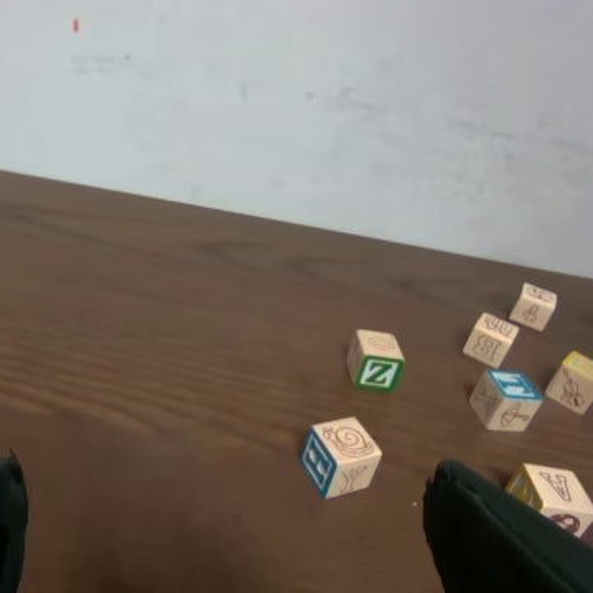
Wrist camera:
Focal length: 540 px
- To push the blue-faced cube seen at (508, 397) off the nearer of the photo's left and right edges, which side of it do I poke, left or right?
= left
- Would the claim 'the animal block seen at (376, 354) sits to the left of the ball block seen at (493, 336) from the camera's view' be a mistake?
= no
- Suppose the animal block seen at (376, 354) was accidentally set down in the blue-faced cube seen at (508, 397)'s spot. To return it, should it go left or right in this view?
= left
